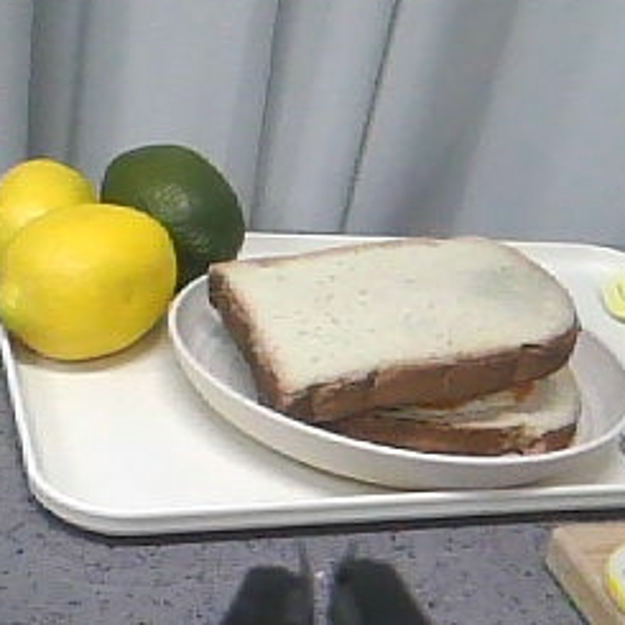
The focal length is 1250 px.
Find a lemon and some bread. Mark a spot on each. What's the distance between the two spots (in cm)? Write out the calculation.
Lemon: pixel (90, 271), depth ≈ 50.2 cm
Bread: pixel (345, 332), depth ≈ 48.6 cm
Difference across the image ≈ 10.5 cm
Depth difference = 50.2 - 48.6 = 1.6 cm
Straight-line distance = √(difference across the image² + depth difference²) = √(10.5² + 1.6²) = 10.6 cm
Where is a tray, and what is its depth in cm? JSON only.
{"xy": [123, 450], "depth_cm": 46.9}
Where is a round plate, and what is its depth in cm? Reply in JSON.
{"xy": [327, 450], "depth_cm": 44.6}
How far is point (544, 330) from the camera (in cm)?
49.5
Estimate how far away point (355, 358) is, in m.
0.470
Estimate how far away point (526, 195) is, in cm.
80.9
